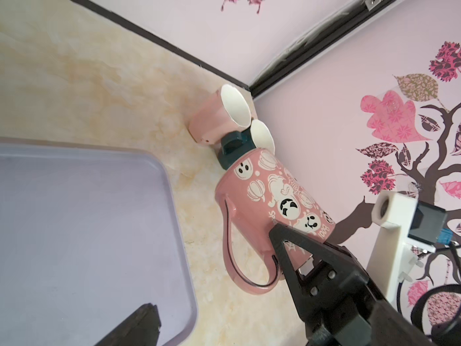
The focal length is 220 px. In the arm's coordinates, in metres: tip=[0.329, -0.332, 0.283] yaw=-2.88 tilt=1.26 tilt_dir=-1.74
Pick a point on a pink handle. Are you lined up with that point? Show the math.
Pink handle: pixel (249, 286)
Spot straight below the gripper: (62, 333)
Offset right in the picture: about 0.075 m
Offset up in the picture: about 0.032 m
Picture right, in the arm's axes = (cos(yaw), sin(yaw)) = (cos(-2.88), sin(-2.88)) = (-0.966, -0.259)
Picture up, in the arm's axes = (-sin(yaw), cos(yaw)) = (0.259, -0.966)
Move = offset right * picture right + offset up * picture up = 0.075 * (-0.966, -0.259) + 0.032 * (0.259, -0.966) = (-0.064, -0.050) m
Goal = tip + move = (0.329, -0.332) + (-0.064, -0.050) = (0.265, -0.382) m
Length of the move = sqrt((-0.064)^2 + (-0.050)^2) = 0.081 m
Lined up (within 0.02 m)? 0.081 >= 0.02, so no
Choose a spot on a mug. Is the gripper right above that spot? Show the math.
Mug: pixel (222, 115)
Spot straight below the gripper: (62, 333)
Offset right in the picture: about 0.081 m
Offset up in the picture: about 0.314 m
Picture right, in the arm's axes = (cos(yaw), sin(yaw)) = (cos(-2.88), sin(-2.88)) = (-0.966, -0.259)
Picture up, in the arm's axes = (-sin(yaw), cos(yaw)) = (0.259, -0.966)
Move = offset right * picture right + offset up * picture up = 0.081 * (-0.966, -0.259) + 0.314 * (0.259, -0.966) = (0.003, -0.324) m
Goal = tip + move = (0.329, -0.332) + (0.003, -0.324) = (0.332, -0.656) m
Length of the move = sqrt(0.003^2 + (-0.324)^2) = 0.324 m
Lined up (within 0.02 m)? 0.324 >= 0.02, so no
